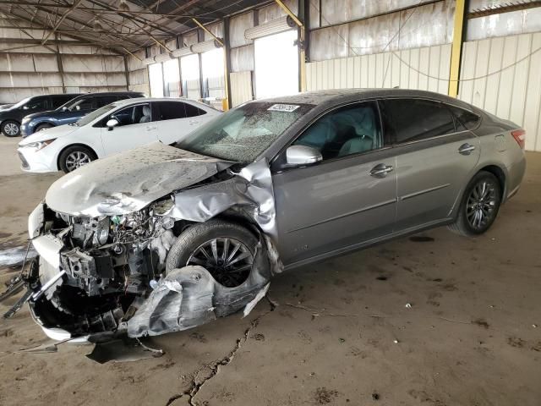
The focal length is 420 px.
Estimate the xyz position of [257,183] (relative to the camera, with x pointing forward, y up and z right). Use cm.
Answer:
(272, 13, -9)

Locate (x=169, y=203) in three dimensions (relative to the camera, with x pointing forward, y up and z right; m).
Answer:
(2.57, 0.00, -0.62)

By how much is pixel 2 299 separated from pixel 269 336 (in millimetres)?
1936

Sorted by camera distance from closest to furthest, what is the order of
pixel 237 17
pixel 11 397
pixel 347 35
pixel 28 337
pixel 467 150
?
pixel 11 397 → pixel 28 337 → pixel 467 150 → pixel 347 35 → pixel 237 17

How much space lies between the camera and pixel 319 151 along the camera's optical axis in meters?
2.88

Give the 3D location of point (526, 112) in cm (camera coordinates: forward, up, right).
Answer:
(818, 177, 503)

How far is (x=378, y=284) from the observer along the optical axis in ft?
10.7

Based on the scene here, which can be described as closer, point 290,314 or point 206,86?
point 290,314

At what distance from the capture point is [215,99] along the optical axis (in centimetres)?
1817

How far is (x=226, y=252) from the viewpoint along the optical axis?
8.91 feet

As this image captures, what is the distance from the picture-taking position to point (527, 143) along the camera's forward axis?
8344mm

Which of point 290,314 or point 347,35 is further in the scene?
point 347,35

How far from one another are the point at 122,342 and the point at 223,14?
1603 centimetres

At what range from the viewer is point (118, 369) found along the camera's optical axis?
2367 mm

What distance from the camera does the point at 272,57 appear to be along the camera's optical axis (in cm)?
1497

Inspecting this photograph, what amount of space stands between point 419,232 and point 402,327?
1112 mm

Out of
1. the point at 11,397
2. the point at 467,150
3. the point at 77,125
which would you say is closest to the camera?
the point at 11,397

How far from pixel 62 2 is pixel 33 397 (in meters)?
21.4

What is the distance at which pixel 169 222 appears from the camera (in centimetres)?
257

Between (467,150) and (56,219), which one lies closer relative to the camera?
(56,219)

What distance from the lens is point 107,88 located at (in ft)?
91.4

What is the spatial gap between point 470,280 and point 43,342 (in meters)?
3.08

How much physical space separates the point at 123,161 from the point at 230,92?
1500 cm
